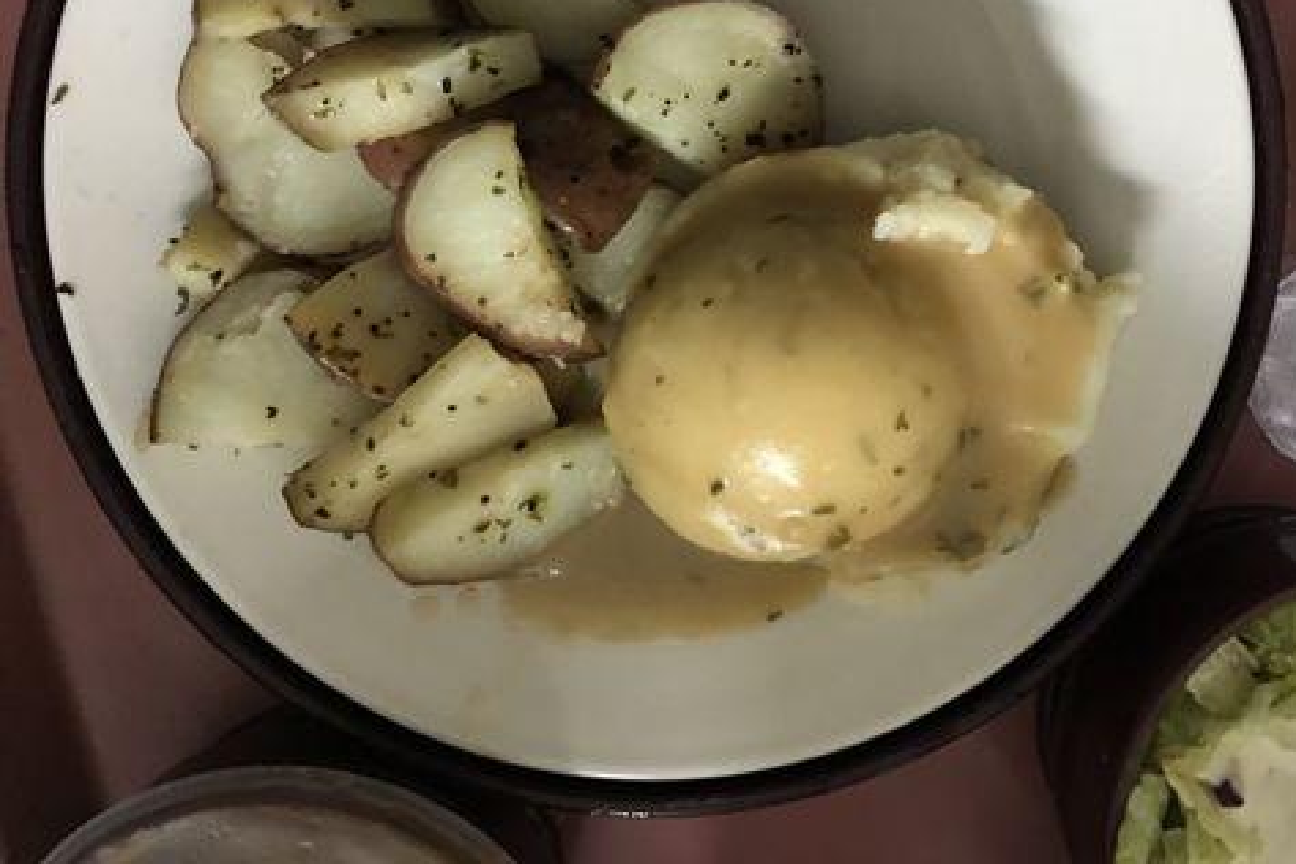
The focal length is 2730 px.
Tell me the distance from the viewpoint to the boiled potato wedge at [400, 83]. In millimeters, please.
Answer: 492 millimetres
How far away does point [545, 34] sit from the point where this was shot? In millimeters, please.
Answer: 513 millimetres
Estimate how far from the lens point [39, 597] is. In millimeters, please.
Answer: 546 millimetres
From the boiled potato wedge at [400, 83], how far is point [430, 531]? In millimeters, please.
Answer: 84 millimetres
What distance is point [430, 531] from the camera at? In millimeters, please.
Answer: 508 millimetres
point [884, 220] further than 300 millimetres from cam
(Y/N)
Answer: Y
